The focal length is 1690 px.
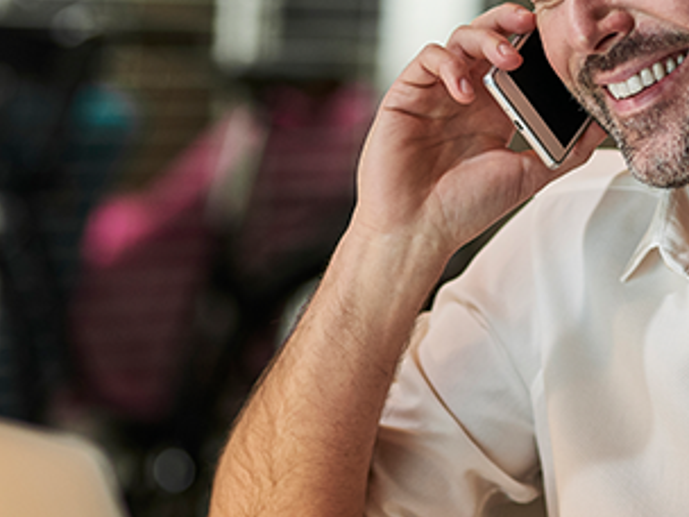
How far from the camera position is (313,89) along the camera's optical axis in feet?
12.7

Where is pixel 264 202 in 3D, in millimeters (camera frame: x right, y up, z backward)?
(-183, 127, -3890)

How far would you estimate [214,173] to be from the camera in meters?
3.90

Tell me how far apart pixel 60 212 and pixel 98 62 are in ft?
1.13

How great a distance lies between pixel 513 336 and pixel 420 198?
0.15 m

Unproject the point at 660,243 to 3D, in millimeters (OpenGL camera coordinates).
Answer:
(269, 13, -1419)

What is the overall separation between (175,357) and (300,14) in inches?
36.8

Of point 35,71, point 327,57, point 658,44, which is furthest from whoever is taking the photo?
point 327,57

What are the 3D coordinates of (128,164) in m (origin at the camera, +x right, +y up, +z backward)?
(-0.50, 0.22, -3.96)

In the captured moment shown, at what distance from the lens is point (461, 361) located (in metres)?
1.53

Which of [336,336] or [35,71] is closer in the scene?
[336,336]

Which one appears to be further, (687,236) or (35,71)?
(35,71)

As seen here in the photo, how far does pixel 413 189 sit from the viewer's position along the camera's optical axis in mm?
1514

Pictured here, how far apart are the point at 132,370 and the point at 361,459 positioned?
8.25 feet

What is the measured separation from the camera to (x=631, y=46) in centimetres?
140

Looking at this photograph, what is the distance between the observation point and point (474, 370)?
1.52m

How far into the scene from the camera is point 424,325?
1.59m

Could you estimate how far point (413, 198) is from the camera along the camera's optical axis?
151 centimetres

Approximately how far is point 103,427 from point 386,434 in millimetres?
2420

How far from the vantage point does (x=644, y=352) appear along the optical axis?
4.66 feet

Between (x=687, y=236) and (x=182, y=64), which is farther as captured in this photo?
(x=182, y=64)

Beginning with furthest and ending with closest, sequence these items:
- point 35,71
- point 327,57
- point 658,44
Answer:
point 327,57 > point 35,71 > point 658,44

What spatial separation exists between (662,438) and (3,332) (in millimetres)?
2438
